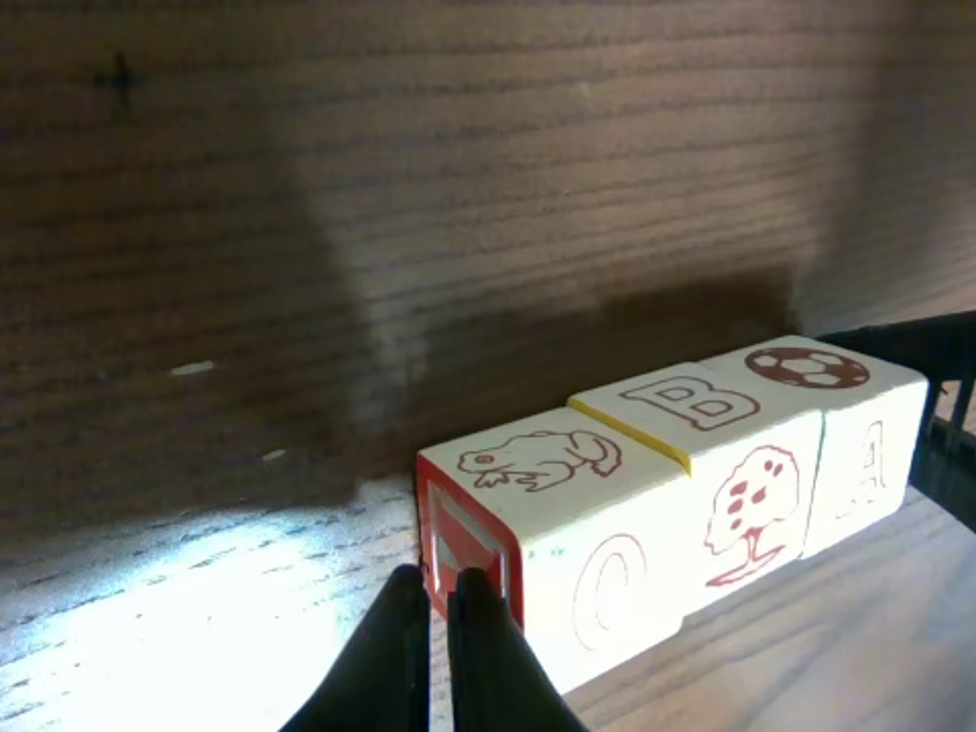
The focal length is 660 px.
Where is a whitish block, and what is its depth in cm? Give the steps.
Location: (554, 501)
Edges: (524, 419), (600, 672)
Size in the image = sqrt((600 - 524)**2 + (672 - 419)**2) = 264 px
Real size ~ 4.0 cm
Distance from the camera = focal length * real size / size in the image = 660 * 4.0 / 264 = 10.0 cm
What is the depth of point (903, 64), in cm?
13.4
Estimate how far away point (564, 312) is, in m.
0.113
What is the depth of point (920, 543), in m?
0.214
